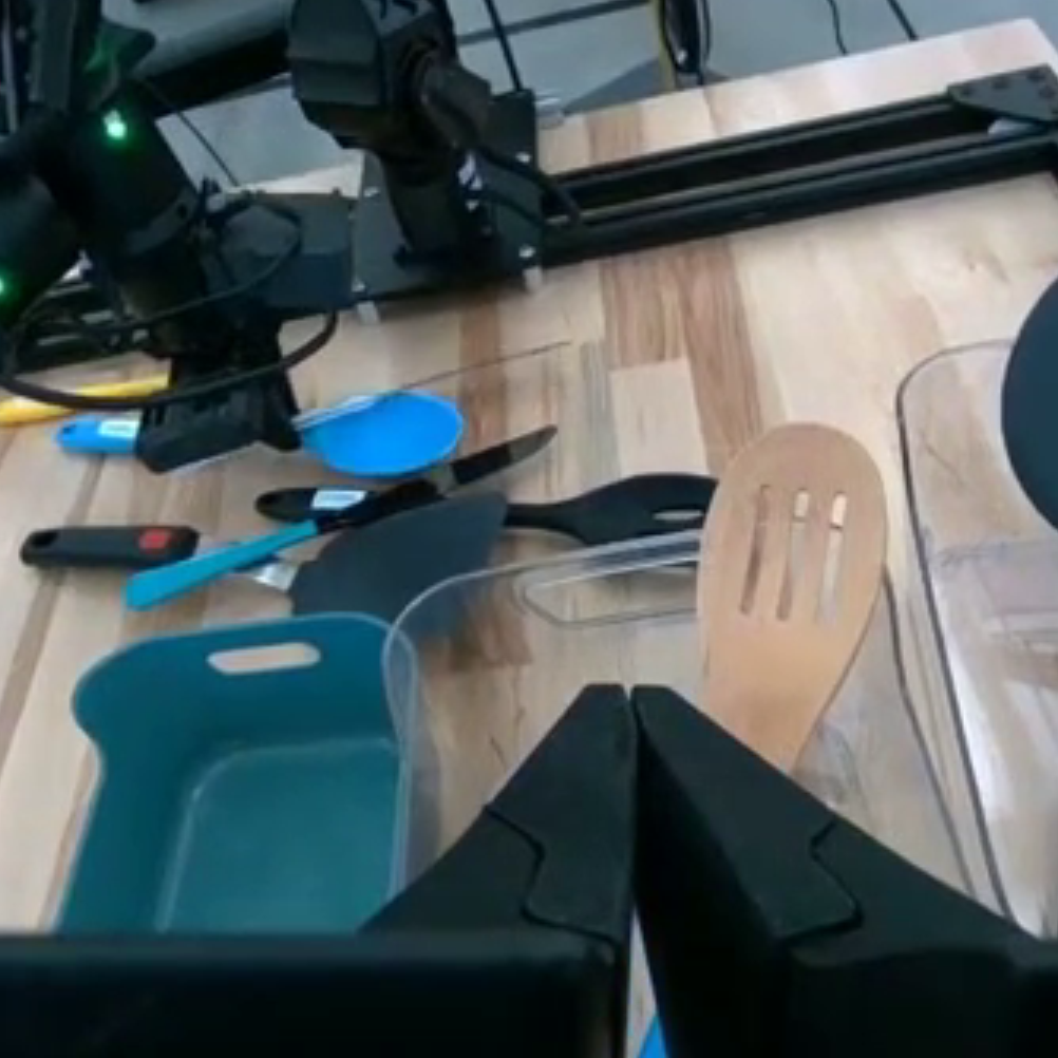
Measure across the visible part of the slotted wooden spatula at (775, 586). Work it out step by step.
Real span ≈ 5.6 cm
Opposite edges: (703, 562), (868, 617)
Span in pixels = √((868 − 703)² + (617 − 562)²) = 174 px
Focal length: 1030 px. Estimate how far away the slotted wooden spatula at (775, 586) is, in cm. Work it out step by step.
Distance = focal length × real span ÷ span in pixels = 1030 × 5.6 ÷ 174 = 33.1 cm
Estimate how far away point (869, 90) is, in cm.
67.1
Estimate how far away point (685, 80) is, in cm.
135.6
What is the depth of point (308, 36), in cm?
52.2
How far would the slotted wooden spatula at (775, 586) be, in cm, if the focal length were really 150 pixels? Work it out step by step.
Distance = focal length × real span ÷ span in pixels = 150 × 5.6 ÷ 174 = 4.8 cm
